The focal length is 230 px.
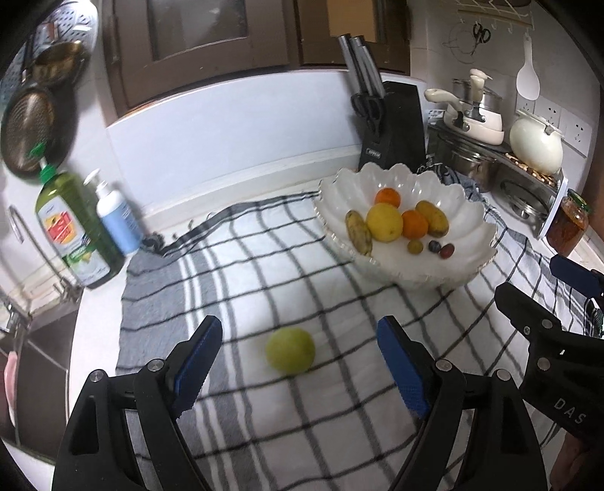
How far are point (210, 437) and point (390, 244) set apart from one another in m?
0.342

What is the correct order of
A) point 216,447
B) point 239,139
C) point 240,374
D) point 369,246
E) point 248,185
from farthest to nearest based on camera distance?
point 248,185, point 239,139, point 369,246, point 240,374, point 216,447

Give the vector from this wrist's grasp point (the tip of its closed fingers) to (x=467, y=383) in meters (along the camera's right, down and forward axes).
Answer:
(0.063, 0.012, -0.071)

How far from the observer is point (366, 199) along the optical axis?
0.396 m

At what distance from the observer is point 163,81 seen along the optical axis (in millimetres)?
293

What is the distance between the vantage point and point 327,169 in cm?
51.2

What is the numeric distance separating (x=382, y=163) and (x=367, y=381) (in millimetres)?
411

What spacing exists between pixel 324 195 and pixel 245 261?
0.157 metres

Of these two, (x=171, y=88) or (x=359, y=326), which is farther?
(x=171, y=88)

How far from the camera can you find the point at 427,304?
261 millimetres

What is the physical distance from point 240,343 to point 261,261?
13.2cm

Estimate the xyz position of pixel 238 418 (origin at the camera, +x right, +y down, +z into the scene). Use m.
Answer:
(-0.061, 0.161, 0.185)

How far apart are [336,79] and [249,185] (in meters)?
0.300

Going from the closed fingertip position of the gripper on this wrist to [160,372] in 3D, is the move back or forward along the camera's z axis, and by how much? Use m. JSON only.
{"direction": "back", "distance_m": 0.066}

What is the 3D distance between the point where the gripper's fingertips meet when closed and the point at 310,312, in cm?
14.6

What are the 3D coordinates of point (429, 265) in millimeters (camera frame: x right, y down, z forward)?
(186, 13, 296)

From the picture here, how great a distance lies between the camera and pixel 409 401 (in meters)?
0.067

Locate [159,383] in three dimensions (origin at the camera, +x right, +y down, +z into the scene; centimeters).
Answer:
(-4.8, 4.4, 6.1)

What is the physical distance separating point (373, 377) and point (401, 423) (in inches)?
2.35

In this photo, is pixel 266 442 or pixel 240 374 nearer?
pixel 266 442

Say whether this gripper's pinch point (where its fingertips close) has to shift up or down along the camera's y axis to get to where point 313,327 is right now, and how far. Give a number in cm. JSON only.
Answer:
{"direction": "down", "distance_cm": 4.6}

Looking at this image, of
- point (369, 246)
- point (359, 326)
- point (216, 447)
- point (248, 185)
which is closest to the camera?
point (216, 447)

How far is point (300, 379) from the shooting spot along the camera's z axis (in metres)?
0.214

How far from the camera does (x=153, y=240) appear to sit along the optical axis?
0.373 meters

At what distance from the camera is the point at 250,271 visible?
0.328 metres

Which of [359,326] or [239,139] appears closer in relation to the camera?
[359,326]

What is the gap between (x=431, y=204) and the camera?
33.9 cm
